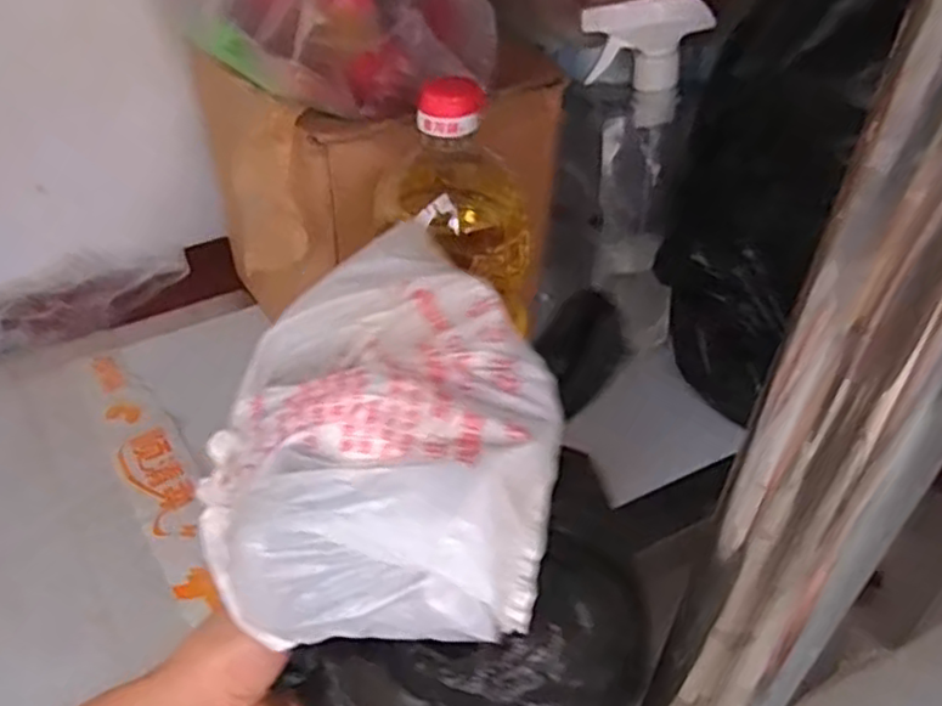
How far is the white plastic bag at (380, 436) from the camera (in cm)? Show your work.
Endpoints: (399, 222), (399, 642)
True span ≈ 18.7 cm
Span in the image = 642 − 222 = 420 px
Focal length ≈ 790 px
Distance = focal length × true span / span in the image = 790 × 18.7 / 420 = 35.2 cm
